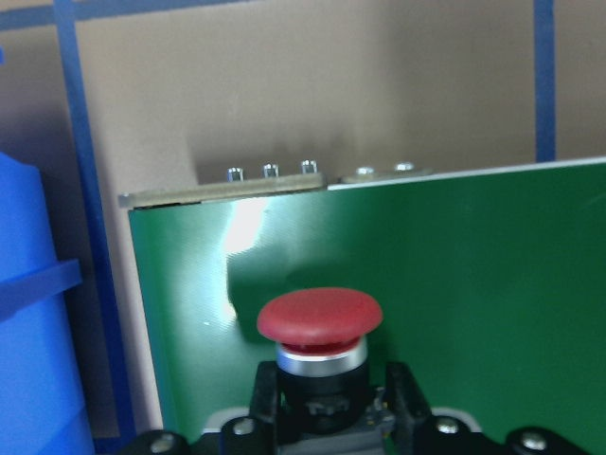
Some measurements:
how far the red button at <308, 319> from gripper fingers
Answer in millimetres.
about 36 millimetres
